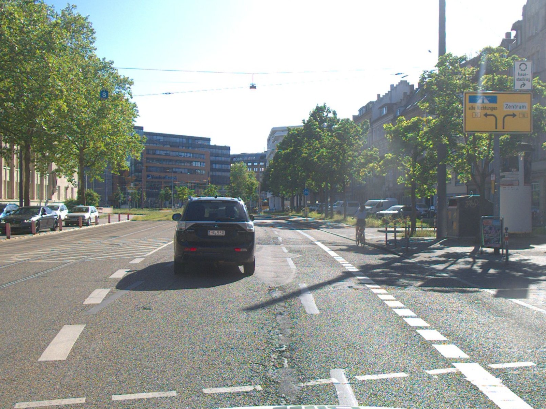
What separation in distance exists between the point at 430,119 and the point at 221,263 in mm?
13184

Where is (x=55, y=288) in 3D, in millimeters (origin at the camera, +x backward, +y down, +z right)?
(-10311, 1479, -4018)

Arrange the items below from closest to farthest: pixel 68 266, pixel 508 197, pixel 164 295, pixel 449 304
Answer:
pixel 449 304 < pixel 164 295 < pixel 68 266 < pixel 508 197

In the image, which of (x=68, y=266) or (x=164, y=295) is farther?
(x=68, y=266)

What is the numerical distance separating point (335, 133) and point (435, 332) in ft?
140

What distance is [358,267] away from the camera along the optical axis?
14.3m

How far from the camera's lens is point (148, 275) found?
12.1 m

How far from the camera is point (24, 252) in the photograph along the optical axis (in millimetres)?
18681

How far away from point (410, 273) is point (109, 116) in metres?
37.0

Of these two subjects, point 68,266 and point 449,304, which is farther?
point 68,266

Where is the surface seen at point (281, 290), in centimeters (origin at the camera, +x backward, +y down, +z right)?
(-1017, 152, 15)

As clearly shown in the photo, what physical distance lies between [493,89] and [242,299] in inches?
608

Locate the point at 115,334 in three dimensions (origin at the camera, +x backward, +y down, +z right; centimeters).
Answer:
(-648, 145, -183)

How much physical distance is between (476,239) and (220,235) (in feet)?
44.5

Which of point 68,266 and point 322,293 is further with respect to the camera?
point 68,266

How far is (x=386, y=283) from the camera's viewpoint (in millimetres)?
11124

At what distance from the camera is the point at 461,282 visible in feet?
37.5

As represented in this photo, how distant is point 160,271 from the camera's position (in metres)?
12.9

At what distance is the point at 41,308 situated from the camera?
8186 mm

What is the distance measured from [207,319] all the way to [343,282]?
464cm

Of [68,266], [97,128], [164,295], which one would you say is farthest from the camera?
[97,128]

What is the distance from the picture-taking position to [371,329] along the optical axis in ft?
22.6

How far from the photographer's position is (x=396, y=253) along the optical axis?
62.4 feet
